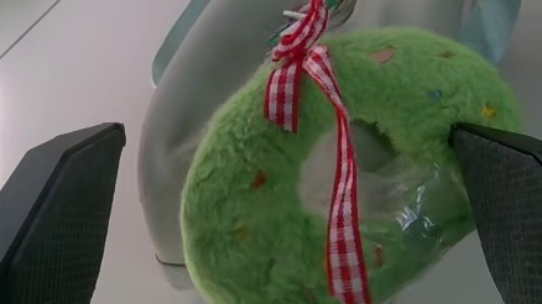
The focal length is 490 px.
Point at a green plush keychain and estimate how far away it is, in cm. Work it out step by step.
Location: (291, 265)
Edges: (239, 92), (438, 257)
Apparent size = sqrt((438 - 239)^2 + (257 - 92)^2) = 259 px
True size ≈ 5.4 cm
Depth = focal length * true size / apparent size = 490 * 5.4 / 259 = 10.2 cm
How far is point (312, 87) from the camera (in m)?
0.101
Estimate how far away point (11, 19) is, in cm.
34.9
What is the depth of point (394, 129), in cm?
10.2
